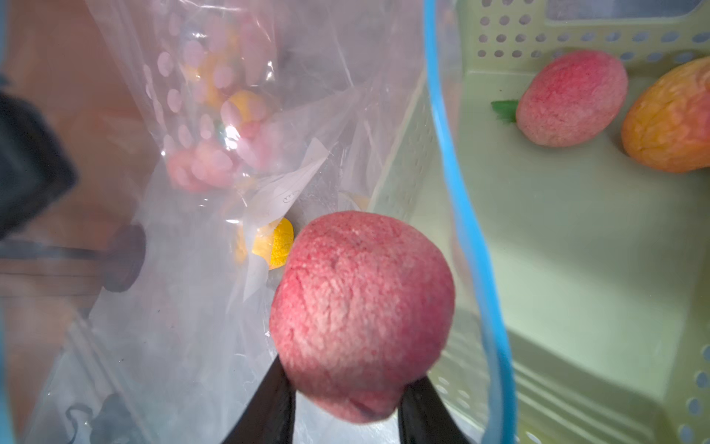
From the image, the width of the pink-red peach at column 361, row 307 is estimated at 0.052 metres.
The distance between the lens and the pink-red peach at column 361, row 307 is 0.068 metres.
